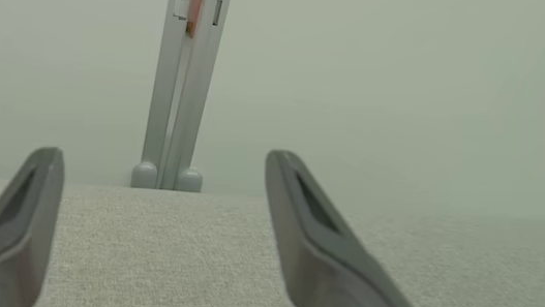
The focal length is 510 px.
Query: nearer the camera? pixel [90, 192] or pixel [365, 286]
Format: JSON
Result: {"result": "pixel [365, 286]"}
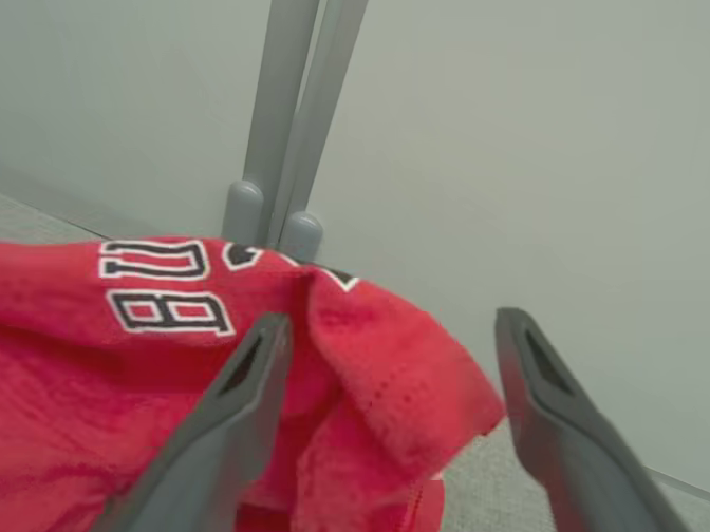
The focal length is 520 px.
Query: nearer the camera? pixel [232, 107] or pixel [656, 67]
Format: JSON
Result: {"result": "pixel [656, 67]"}
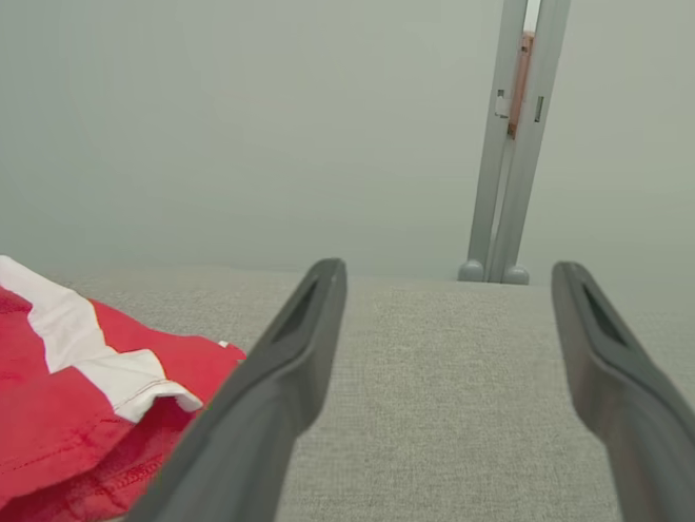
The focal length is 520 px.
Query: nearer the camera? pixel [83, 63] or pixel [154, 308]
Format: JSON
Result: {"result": "pixel [154, 308]"}
